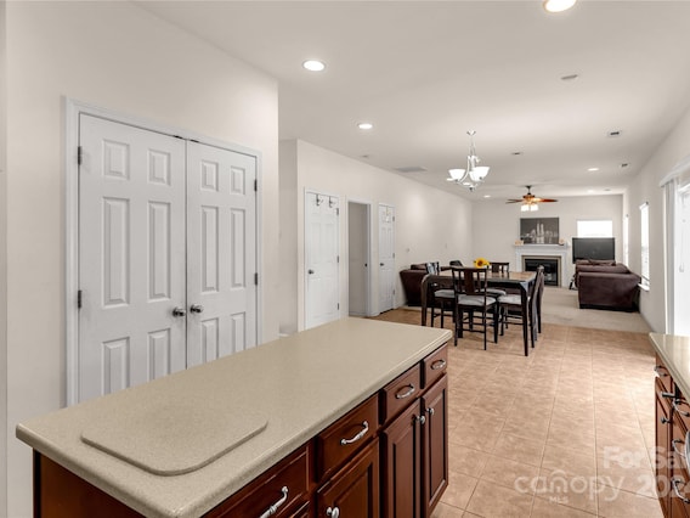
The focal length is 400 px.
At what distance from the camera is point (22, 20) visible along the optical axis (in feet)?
6.02

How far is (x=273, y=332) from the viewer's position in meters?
3.31

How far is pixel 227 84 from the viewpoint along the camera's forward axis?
9.40 feet

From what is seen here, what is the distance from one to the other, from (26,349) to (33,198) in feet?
2.28

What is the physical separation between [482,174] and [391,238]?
117 inches

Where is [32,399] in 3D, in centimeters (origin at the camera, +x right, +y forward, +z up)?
(-145, 186, -65)

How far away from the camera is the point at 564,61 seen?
301 centimetres

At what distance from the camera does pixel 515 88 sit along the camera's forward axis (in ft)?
11.6

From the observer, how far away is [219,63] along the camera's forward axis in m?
2.78

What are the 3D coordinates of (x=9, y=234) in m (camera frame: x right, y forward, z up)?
(-1.50, 1.78, 0.11)

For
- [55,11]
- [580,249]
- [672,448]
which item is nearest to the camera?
[672,448]

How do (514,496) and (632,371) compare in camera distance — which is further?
(632,371)

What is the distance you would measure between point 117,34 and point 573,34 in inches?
109

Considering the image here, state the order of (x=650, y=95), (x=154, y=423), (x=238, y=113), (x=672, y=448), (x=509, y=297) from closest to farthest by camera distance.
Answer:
(x=154, y=423)
(x=672, y=448)
(x=238, y=113)
(x=650, y=95)
(x=509, y=297)

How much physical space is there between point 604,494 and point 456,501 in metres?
0.81

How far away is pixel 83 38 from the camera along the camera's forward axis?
2050 mm

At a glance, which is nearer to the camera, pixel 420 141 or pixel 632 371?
pixel 632 371

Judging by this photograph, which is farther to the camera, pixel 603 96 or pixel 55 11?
pixel 603 96

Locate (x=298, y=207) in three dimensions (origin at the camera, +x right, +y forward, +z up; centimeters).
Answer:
(-61, 527, 67)

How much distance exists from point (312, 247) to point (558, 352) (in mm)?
3365

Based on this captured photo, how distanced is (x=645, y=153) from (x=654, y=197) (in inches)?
26.7

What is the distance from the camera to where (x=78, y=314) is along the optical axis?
2.01 m

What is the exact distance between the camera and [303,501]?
1.03 meters
